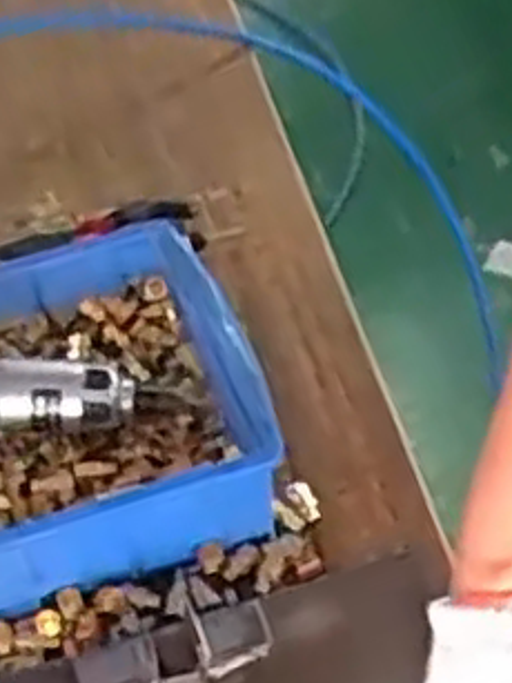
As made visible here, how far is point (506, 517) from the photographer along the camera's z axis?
453 millimetres

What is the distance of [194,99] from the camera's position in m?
1.032

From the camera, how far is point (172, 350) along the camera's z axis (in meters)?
0.786

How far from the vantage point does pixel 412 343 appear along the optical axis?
6.773 feet

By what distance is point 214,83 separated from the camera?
1.045 metres

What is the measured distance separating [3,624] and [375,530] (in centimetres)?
21.2

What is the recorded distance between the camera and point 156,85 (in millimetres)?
1056

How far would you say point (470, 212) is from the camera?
6.678ft

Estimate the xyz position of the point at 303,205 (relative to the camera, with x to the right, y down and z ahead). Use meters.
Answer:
(0.033, -0.095, 0.929)

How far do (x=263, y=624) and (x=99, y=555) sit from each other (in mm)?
93

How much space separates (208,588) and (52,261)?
0.225 m

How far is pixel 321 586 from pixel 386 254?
1377 millimetres

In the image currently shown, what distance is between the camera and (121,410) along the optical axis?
29.10 inches

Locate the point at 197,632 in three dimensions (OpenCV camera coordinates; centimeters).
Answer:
(-3.1, 15.2, 68.9)

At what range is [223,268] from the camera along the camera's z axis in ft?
3.010

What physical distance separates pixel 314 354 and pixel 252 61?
32.1 cm

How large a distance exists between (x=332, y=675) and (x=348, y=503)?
0.115 metres

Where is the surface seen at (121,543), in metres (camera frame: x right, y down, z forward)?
(-0.071, 0.106, 0.690)
